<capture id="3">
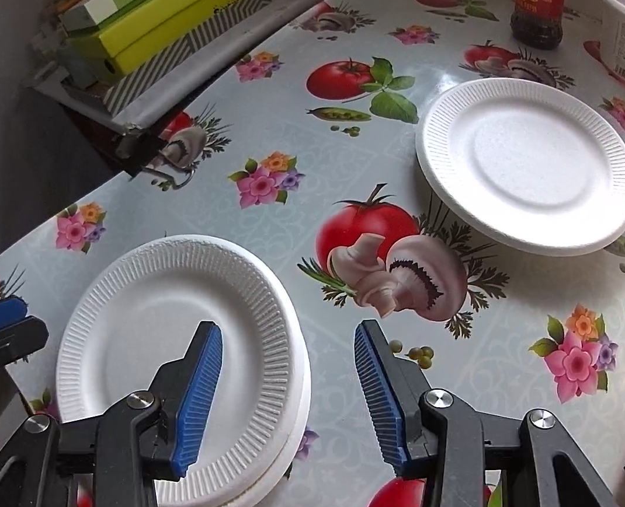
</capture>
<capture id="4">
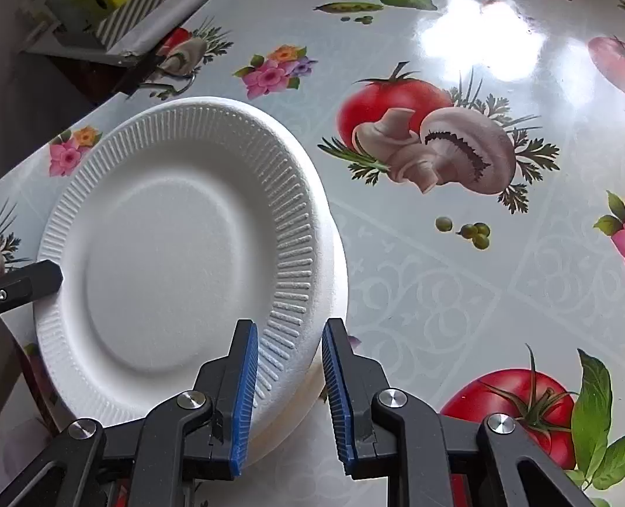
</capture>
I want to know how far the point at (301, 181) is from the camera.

about 13.5 centimeters

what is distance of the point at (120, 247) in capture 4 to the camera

about 16.5 centimeters

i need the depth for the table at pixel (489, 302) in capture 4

about 13.7 centimeters

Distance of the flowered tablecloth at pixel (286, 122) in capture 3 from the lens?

about 30.1 centimeters

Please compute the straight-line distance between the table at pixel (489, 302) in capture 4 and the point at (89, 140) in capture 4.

about 31.4 centimeters

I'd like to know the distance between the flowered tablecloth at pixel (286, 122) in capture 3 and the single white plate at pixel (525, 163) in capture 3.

about 20.2 centimeters

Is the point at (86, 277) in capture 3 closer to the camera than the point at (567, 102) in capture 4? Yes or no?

no

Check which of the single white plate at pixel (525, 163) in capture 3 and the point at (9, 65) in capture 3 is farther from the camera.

the point at (9, 65) in capture 3

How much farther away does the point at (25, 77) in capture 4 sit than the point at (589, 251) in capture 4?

about 54.2 centimeters

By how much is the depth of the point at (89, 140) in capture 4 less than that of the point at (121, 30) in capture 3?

8.1 centimeters

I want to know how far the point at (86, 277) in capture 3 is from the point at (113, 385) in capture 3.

about 10.7 centimeters

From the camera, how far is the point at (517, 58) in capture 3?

about 29.4 centimeters

